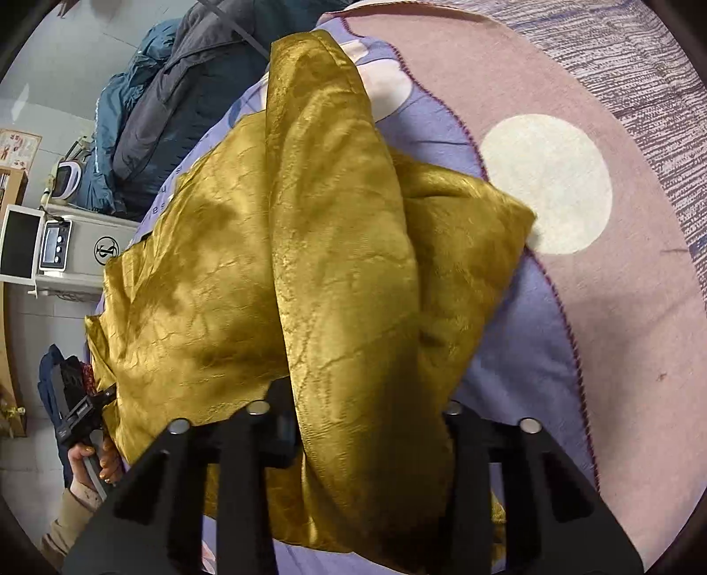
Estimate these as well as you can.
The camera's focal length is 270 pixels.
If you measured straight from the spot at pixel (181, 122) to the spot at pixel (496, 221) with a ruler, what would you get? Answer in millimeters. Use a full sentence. The 3D distance between the spot at pixel (181, 122) and the spot at pixel (496, 221) comes to 949mm.
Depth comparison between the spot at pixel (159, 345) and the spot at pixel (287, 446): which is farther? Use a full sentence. Of the pair the spot at pixel (159, 345) and the spot at pixel (287, 446), the one farther out is the spot at pixel (159, 345).
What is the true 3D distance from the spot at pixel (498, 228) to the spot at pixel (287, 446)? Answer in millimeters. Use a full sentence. The real-world distance between the spot at pixel (498, 228) and the spot at pixel (287, 446) is approximately 110mm.
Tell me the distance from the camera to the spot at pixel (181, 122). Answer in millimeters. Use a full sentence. Looking through the camera, the spot at pixel (181, 122) is about 626mm away.
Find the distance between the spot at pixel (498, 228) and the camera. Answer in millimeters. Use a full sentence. The camera's distance to the spot at pixel (498, 228) comes out to 99mm.
